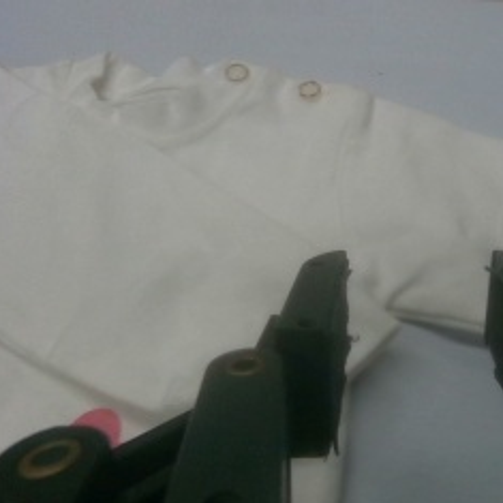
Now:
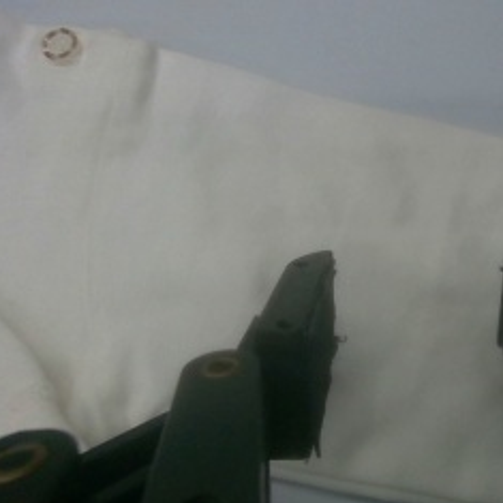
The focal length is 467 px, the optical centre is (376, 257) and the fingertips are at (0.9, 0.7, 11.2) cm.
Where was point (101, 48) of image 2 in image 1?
[337, 93]
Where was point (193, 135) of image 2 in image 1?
[401, 147]
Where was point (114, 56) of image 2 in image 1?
[346, 99]
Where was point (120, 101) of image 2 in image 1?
[352, 123]
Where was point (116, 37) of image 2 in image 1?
[347, 88]
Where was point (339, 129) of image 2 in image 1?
[494, 153]
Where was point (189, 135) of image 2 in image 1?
[398, 147]
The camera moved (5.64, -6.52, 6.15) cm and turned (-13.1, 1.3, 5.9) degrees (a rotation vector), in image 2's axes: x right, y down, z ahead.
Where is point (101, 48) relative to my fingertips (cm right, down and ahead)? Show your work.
Match in image 1: (337, 93)
Lens distortion: small
Corrected for the turn = (337, 93) rotated by (13.1, -1.3, -5.9) degrees = (296, -34)
Shift in x = 296 - 101 = 195 px
Pixels from centre = 296 - 376 = -80 px
Depth = (focal length * move right - pixels from centre * move ahead) / shift = (467 * 5.64 - (-80) * 6.15) / 195 = (2633.88 - (-492)) / 195 = 3125.88 / 195 = 16.0 cm
Right of the camera: about -9.5 cm
Down from the camera: about -7.3 cm
From the fingertips = (right, down, depth) - fingertips = (-9.5, -7.3, 16.0) - (0.9, 0.7, 11.2) = (-10.4, -8.0, 4.8) cm
Between the fingers? no
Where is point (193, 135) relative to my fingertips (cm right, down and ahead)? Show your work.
Match in image 1: (401, 147)
Lens distortion: small
Corrected for the turn = (401, 147) rotated by (13.1, -1.3, -5.9) degrees = (374, 24)
Shift in x = 374 - 193 = 181 px
Pixels from centre = 374 - 376 = -2 px
Depth = (focal length * move right - pixels from centre * move ahead) / shift = (467 * 5.64 - (-2) * 6.15) / 181 = (2633.88 - (-12.3)) / 181 = 2646.18 / 181 = 14.6 cm
Right of the camera = (x - centre x) * depth / focal length = (193 - 376) * 14.6 / 467 = -5.7 cm
Down from the camera = (y - centre y) * depth / focal length = (135 - 257) * 14.6 / 467 = -3.8 cm
From the fingertips = (right, down, depth) - fingertips = (-5.7, -3.8, 14.6) - (0.9, 0.7, 11.2) = (-6.6, -4.5, 3.4) cm
Between the fingers? no
